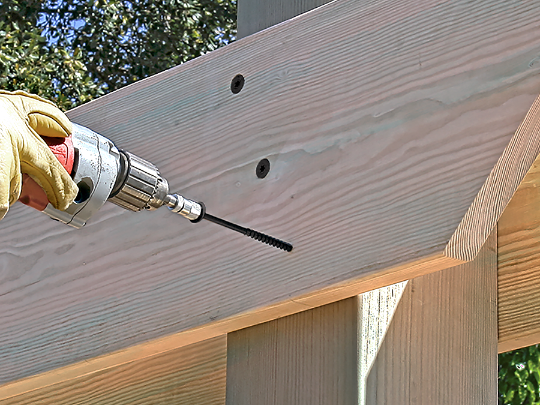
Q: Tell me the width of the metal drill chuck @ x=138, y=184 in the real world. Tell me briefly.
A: Probably around 0.049 m.
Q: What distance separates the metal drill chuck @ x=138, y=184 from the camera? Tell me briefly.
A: Looks like 1.118 m.
